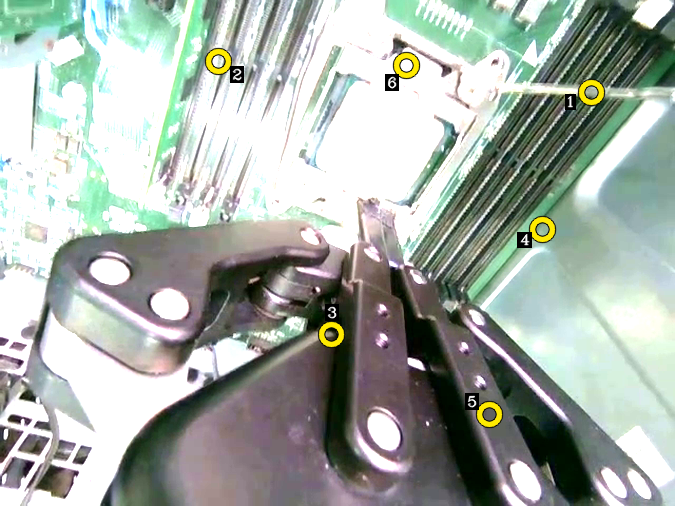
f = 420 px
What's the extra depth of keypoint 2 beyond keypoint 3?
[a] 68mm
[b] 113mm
[a]
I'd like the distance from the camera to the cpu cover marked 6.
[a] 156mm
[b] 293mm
[a]
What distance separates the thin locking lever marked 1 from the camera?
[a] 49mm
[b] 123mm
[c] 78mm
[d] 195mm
[b]
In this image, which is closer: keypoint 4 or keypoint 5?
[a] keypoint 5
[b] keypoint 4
[a]
